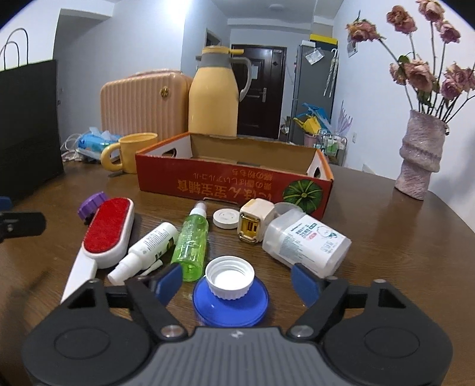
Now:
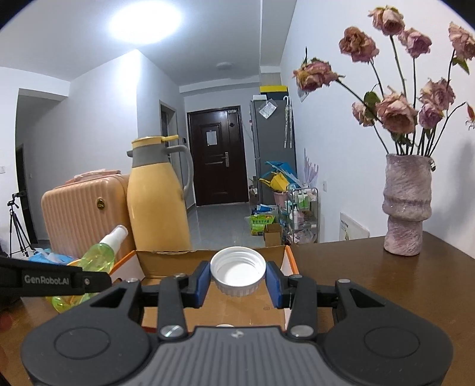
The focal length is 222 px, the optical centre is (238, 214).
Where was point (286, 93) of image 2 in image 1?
[335, 46]
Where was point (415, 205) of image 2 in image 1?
[425, 154]
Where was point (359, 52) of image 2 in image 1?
[400, 24]
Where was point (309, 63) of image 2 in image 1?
[359, 21]
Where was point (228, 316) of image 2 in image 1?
hidden
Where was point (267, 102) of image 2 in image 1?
[315, 50]
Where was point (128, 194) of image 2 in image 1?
[191, 88]
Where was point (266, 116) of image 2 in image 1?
[311, 62]
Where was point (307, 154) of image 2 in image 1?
[344, 107]
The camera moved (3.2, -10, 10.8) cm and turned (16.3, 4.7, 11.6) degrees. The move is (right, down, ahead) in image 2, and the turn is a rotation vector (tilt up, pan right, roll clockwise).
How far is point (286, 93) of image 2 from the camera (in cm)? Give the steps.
Match in image 1: (335, 46)
Lens distortion: too large to triangulate
Depth by eye ≈ 273.9 cm
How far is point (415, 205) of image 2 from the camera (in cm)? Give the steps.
Match in image 1: (425, 154)
Lens distortion: too large to triangulate
Depth by eye ≈ 37.5 cm
